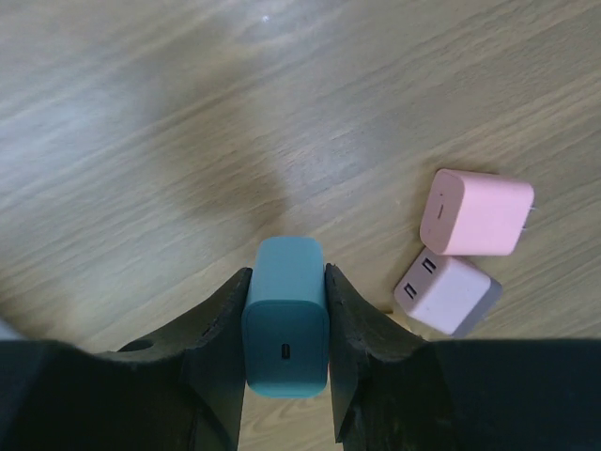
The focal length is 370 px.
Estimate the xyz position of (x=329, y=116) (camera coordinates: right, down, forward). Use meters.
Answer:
(0.013, -0.054, 0.179)

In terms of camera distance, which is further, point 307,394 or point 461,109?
point 461,109

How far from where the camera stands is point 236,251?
195 millimetres

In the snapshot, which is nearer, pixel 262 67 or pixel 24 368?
pixel 24 368

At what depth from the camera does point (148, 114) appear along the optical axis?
0.525 ft

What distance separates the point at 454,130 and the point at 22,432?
20.9cm

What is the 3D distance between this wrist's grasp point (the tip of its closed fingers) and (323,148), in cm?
7.0

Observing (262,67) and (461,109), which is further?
(461,109)

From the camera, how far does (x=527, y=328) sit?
10.81 inches

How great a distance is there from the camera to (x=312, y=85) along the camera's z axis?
0.563 feet

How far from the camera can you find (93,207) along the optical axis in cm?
16.9

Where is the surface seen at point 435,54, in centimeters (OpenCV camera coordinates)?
(6.5, -8.5, 17.9)

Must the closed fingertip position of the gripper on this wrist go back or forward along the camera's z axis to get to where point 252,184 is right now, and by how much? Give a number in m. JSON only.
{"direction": "forward", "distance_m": 0.034}

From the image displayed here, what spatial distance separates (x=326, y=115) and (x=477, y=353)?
15.9cm

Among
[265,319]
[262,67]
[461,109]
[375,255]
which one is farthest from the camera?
[375,255]

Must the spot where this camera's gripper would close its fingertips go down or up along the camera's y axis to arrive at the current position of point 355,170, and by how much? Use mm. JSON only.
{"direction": "up", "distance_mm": 49}

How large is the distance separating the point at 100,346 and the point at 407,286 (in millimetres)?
174

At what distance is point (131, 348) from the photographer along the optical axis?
7.4 centimetres

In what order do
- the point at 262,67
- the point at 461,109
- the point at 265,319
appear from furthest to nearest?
the point at 461,109 > the point at 262,67 > the point at 265,319

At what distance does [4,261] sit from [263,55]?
5.94 inches

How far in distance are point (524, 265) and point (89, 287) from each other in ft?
0.867

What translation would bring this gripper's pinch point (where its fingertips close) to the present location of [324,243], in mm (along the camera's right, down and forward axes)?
(17, -11, 57)

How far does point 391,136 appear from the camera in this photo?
19.0 cm

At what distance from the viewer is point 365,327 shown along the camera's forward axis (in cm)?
8.6

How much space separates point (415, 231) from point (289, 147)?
0.299 feet

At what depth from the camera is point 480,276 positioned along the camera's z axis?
0.674ft

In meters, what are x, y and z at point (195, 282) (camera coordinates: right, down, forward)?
(-0.056, 0.029, 0.196)
